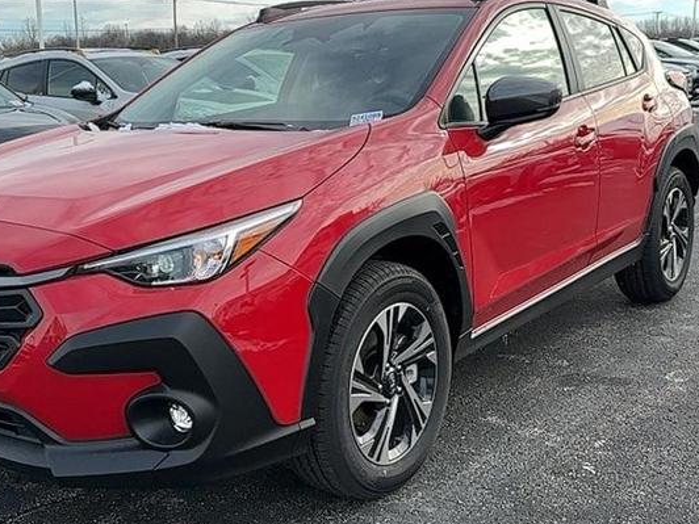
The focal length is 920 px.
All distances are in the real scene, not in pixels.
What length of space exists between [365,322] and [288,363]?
1.16 ft

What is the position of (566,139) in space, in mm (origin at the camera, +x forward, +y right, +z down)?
(4094, 937, -532)

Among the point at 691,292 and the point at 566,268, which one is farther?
the point at 691,292

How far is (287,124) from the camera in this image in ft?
11.0

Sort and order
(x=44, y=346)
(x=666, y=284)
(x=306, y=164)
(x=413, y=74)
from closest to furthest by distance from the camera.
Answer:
1. (x=44, y=346)
2. (x=306, y=164)
3. (x=413, y=74)
4. (x=666, y=284)

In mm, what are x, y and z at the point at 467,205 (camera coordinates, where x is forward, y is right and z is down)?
(3406, 425, -207)

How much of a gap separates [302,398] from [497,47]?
6.20 ft

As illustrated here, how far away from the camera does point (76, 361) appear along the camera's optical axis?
7.86ft

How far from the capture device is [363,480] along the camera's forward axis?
2971mm

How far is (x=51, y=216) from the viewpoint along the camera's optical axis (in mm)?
2570

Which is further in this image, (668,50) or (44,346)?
(668,50)

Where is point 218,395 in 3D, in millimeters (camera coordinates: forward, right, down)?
(2463, -353, 362)

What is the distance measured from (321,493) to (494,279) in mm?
1101

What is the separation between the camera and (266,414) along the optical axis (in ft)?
8.49

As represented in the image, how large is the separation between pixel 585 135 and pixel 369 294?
1.83m

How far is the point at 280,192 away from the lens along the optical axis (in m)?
2.71

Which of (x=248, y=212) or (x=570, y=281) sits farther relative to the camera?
(x=570, y=281)

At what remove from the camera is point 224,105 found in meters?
3.80

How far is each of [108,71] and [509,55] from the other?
7.86 metres

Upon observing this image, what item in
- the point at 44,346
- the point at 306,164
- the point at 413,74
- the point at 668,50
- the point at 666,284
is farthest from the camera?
the point at 668,50

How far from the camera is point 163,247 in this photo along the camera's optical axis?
2467 mm

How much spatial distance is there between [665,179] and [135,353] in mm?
3673

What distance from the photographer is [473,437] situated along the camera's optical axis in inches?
145
